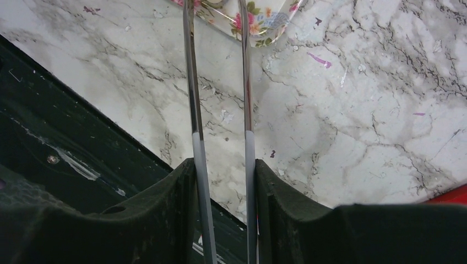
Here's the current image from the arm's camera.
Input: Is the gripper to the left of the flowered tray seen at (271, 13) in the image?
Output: Yes.
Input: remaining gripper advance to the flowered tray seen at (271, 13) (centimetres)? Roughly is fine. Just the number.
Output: 13
